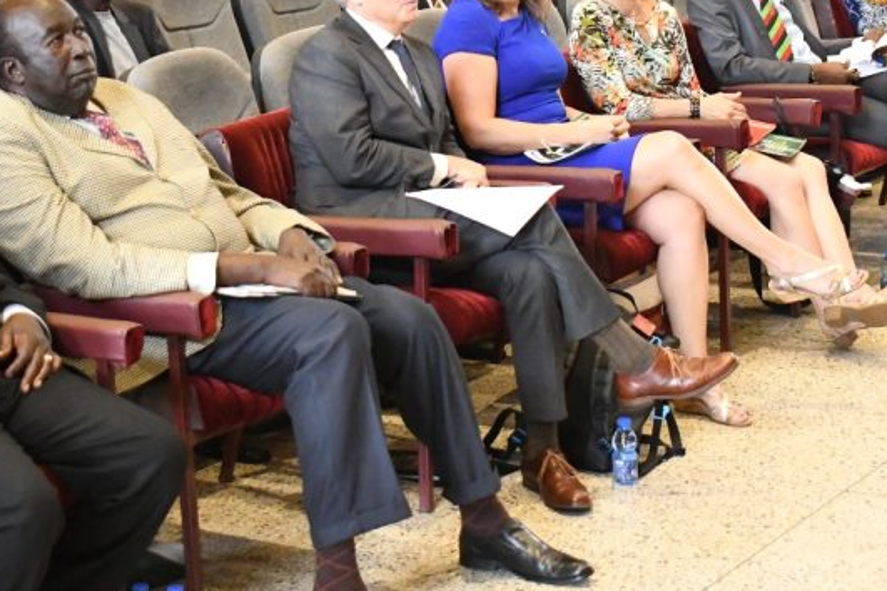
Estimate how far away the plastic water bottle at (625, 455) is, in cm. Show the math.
Edges: (625, 414), (624, 487)
Real size ~ 15.4 cm
Size in pixels = sqrt((625 - 624)**2 + (487 - 414)**2) = 73 px
Focal length ~ 1910 px
Distance from the camera = focal length * real size / size in pixels = 1910 * 15.4 / 73 = 402.9 cm
